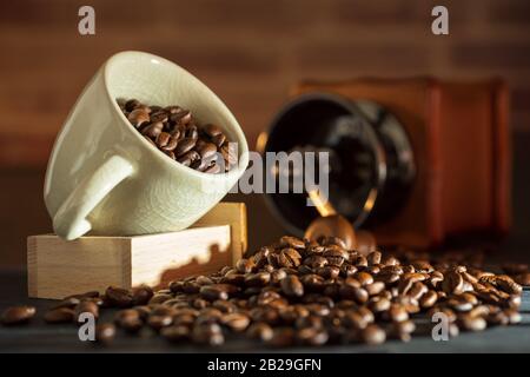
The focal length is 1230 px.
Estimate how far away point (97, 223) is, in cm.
53.2
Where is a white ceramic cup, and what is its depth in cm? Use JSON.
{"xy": [126, 160], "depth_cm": 51.6}
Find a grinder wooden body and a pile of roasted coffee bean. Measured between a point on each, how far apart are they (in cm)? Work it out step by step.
Grinder wooden body: at (445, 153), depth ≈ 72.0 cm
Pile of roasted coffee bean: at (181, 136), depth ≈ 55.2 cm
Difference in the image plane ≈ 14.4 cm
Depth difference = 72.0 − 55.2 = 16.8 cm
Distance = √(difference in the image plane² + depth difference²) = √(14.4² + 16.8²) = 22.1 cm
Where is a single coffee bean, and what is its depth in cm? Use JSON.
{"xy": [207, 335], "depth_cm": 44.7}
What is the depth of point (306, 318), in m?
0.46
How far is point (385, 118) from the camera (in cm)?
71.1
